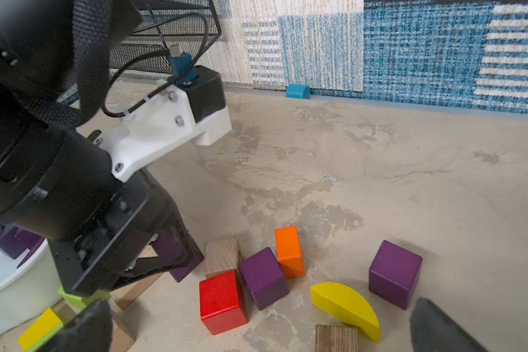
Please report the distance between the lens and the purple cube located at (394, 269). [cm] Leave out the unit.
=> 22.3
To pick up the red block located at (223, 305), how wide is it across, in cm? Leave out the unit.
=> 3.5
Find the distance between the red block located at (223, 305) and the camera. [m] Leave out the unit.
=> 0.233
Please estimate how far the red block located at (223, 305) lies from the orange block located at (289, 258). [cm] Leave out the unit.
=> 6.1
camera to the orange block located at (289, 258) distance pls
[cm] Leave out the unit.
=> 25.0
